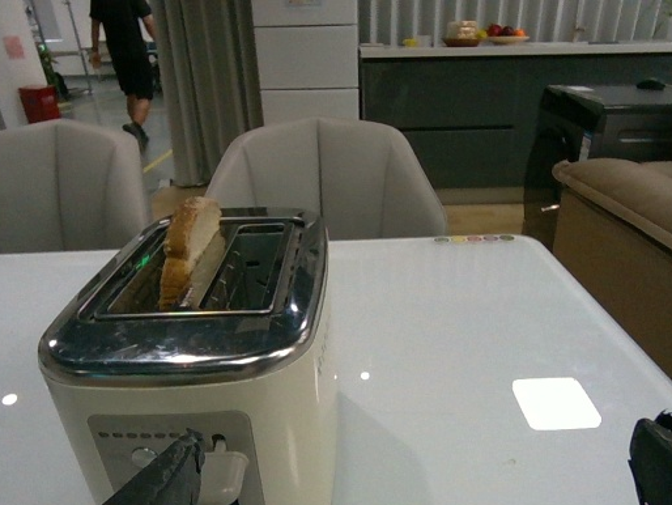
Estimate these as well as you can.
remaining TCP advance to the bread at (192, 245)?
24.4 cm in the pointing direction.

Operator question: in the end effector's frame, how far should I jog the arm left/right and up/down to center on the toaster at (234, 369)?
Move 6.6 cm to the left and 7.8 cm down.

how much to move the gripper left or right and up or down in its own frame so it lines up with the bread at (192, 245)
Aligning the claw with the bread at (192, 245) in the gripper frame takes 11.4 cm to the left and 5.9 cm down.

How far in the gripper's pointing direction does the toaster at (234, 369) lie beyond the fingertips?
13.2 cm forward.

